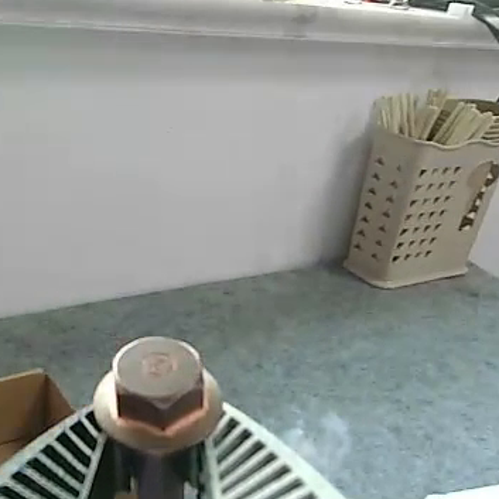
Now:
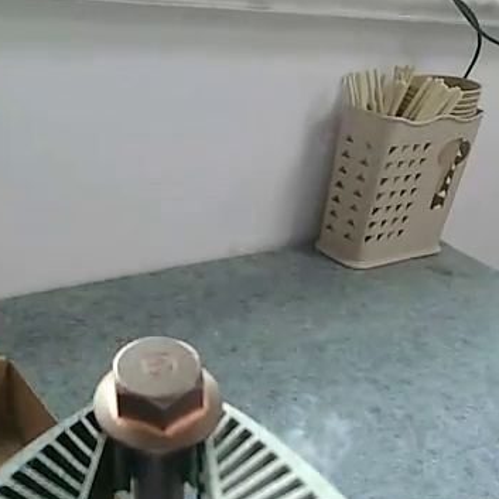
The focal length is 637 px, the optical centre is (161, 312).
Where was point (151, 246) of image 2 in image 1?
[182, 263]
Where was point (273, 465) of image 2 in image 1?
on the gripper
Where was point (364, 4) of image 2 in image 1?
[395, 32]
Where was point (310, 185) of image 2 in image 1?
[339, 205]
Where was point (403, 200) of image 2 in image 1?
[432, 221]
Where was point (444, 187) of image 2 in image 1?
[473, 209]
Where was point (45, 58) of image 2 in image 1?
[86, 86]
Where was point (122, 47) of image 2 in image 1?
[159, 75]
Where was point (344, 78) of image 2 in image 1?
[376, 103]
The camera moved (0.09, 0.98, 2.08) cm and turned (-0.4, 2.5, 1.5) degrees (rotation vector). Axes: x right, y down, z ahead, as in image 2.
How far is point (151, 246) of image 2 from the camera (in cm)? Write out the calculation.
In image 1: (182, 263)
Lens distortion: small
With the camera's turn undone = (182, 263) rotated by (0.4, -2.5, -1.5) degrees = (153, 258)
Disparity in y = 258 − 246 = 12 px
Pixels from centre = 258 − 312 = -54 px
Depth = (focal length × move down − pixels from centre × move ahead) ÷ disparity = (637 × 0.98 − (-54) × 2.08) ÷ 12 = (624.26 − (-112.32)) ÷ 12 = 736.58 ÷ 12 = 61.4 cm
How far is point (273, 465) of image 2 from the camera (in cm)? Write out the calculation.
In image 1: it moves with the camera, so can't triangulate
Depth ≈ 10.4 cm
